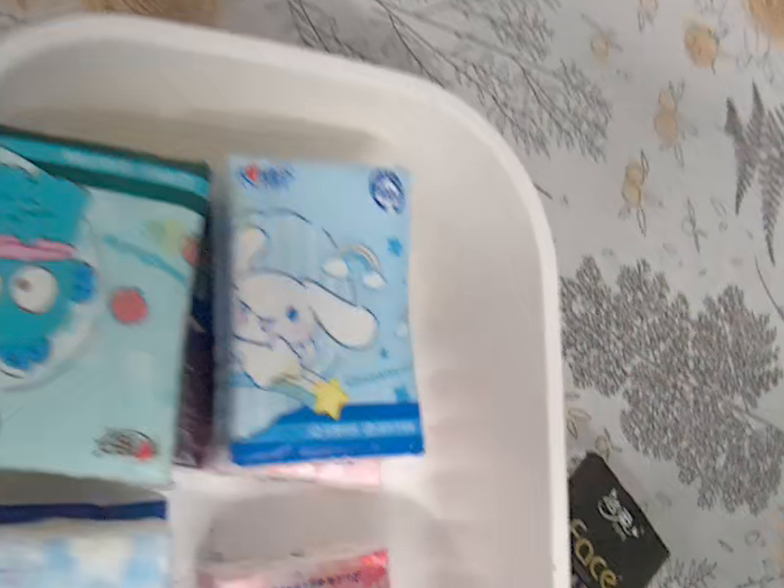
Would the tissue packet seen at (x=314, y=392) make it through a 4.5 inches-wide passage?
Yes
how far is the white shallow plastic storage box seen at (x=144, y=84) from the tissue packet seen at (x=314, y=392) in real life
3.3 inches
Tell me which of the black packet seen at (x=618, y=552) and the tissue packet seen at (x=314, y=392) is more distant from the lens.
The black packet
